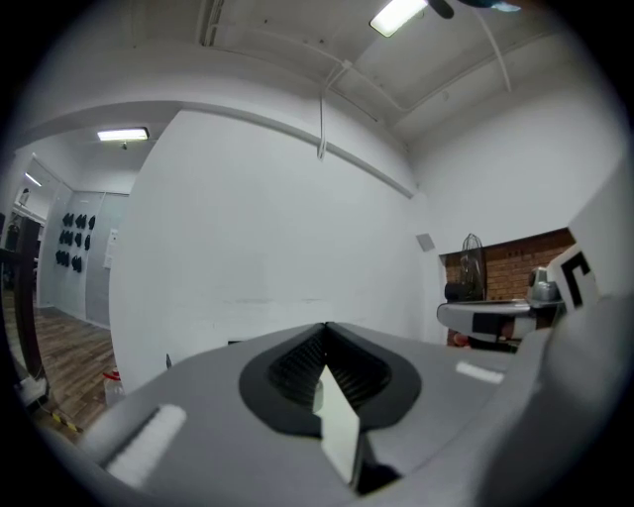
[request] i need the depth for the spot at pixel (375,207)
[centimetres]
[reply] That's 119.3 cm.
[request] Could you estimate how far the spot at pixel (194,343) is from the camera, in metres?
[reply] Looks like 0.458 m.
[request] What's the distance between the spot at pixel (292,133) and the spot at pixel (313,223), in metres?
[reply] That's roughly 0.702 m.
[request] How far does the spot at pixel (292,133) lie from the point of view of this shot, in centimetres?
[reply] Maybe 89.3 cm.
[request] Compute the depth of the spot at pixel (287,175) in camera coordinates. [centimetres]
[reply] Depth: 82.2 cm.
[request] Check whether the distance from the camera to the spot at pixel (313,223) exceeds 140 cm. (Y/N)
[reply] N.
